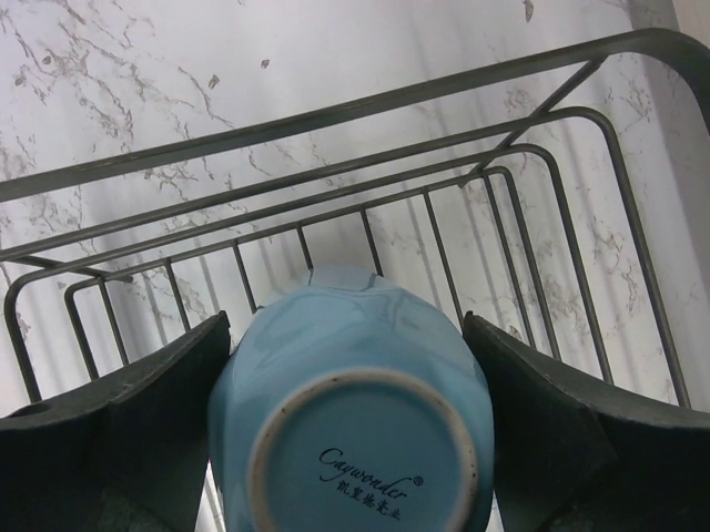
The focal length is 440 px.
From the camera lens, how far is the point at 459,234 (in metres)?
0.23

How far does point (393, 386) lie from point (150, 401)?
1.98 inches

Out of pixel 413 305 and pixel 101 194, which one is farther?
pixel 101 194

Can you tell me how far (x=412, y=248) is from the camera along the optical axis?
22.4cm

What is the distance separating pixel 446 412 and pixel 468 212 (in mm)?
156

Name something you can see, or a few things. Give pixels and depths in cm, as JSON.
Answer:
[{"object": "cup", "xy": [353, 416], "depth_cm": 8.7}]

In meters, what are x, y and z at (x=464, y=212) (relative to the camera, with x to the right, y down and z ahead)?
(0.058, -0.029, 0.226)

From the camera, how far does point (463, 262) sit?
0.743ft

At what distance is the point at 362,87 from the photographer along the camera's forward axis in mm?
222

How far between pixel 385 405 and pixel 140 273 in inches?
6.74

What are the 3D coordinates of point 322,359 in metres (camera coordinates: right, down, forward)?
(-0.006, 0.019, 0.089)

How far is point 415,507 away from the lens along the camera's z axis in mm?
90

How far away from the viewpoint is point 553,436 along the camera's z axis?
0.279 feet

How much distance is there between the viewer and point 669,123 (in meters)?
0.23

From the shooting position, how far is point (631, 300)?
23.4cm

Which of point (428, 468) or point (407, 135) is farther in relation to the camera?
point (407, 135)

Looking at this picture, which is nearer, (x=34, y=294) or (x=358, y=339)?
(x=358, y=339)

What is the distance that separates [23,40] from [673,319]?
36.5 cm
